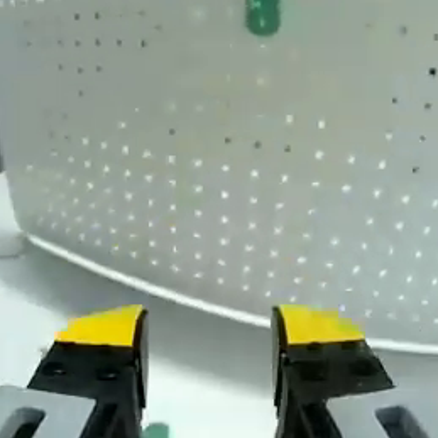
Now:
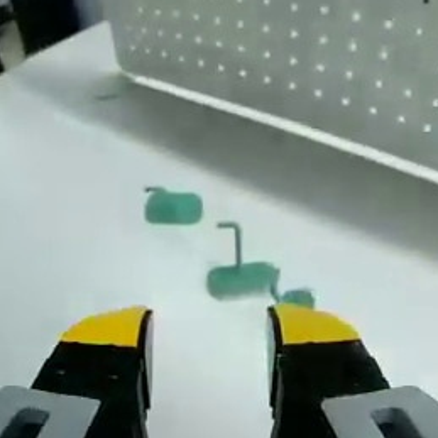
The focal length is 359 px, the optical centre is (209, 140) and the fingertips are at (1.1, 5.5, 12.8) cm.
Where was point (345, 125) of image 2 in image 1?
[224, 287]
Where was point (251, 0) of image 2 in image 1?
[134, 176]
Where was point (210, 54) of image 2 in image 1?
[103, 219]
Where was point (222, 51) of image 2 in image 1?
[113, 217]
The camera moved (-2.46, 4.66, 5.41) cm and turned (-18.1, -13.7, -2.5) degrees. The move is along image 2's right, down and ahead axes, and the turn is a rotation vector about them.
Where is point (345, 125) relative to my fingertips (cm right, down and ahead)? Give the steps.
In image 1: (224, 287)
Lens distortion: too large to triangulate
Depth by eye ≈ 30.7 cm
Right of the camera ≈ 12.3 cm
Down from the camera ≈ -1.3 cm
Offset = (right, down, depth) - fingertips = (12.3, -1.3, 30.7) - (1.1, 5.5, 12.8) = (11.2, -6.8, 17.9) cm
If I closed now, would that point be between the fingertips? no
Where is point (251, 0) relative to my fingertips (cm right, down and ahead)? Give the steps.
In image 1: (134, 176)
Lens distortion: too large to triangulate
Depth by eye ≈ 29.3 cm
Right of the camera ≈ 3.6 cm
Down from the camera ≈ -12.1 cm
Offset = (right, down, depth) - fingertips = (3.6, -12.1, 29.3) - (1.1, 5.5, 12.8) = (2.5, -17.6, 16.5) cm
If I closed now, would that point be between the fingertips? no
